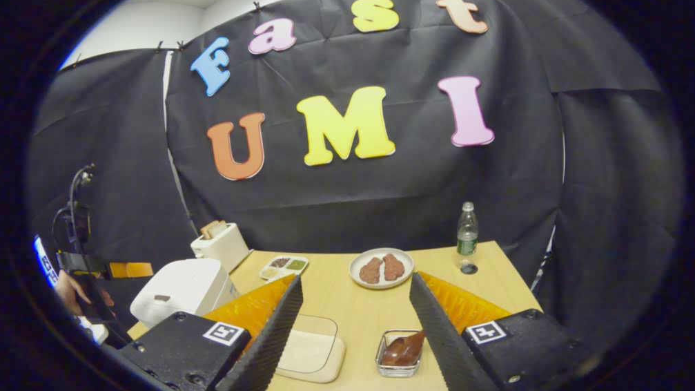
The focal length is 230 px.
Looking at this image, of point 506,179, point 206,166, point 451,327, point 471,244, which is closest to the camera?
point 451,327

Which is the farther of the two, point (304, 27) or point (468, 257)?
point (304, 27)

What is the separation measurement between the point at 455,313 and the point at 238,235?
914 mm

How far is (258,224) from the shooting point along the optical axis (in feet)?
3.13

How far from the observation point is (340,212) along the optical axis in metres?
0.88

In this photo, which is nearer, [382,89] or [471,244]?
[471,244]

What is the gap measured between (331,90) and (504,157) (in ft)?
2.48

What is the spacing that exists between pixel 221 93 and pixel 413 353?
1.21 m

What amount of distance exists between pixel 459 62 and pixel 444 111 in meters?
0.28

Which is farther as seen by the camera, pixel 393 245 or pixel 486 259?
pixel 393 245

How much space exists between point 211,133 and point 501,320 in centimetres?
112.4

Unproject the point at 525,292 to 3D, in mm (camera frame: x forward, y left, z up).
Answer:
(376, -455, -288)

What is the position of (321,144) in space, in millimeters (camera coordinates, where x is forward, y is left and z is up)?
(855, 104, 227)

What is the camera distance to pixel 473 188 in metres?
0.76

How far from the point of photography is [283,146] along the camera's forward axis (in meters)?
0.87

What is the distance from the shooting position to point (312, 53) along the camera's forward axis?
76.1 centimetres

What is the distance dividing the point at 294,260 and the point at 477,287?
0.62 metres

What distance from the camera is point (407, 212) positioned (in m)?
0.83

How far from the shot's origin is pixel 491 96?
655mm

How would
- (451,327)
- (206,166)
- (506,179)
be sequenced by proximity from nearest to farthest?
(451,327)
(506,179)
(206,166)

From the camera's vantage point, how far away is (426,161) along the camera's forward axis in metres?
0.78

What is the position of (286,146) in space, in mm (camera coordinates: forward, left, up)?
(872, 251, 229)

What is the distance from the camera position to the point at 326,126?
2.747ft
